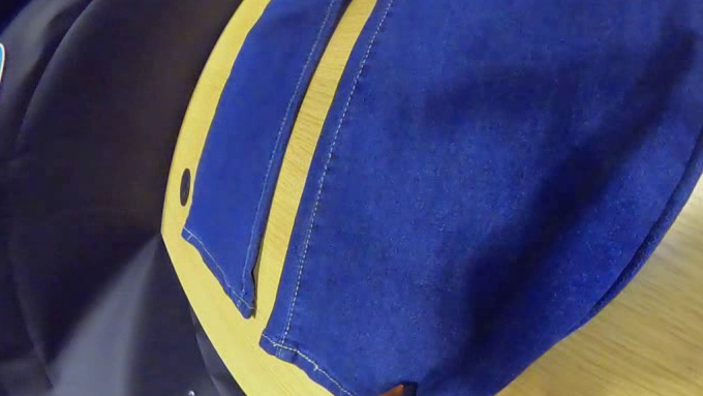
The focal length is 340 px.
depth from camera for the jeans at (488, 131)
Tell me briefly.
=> About 110 millimeters.
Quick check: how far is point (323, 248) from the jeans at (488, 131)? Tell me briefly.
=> Around 107 millimeters, point to point.
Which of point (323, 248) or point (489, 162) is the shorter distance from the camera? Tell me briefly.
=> Point (489, 162) is in front.
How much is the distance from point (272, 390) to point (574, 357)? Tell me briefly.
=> Roughly 242 millimeters.
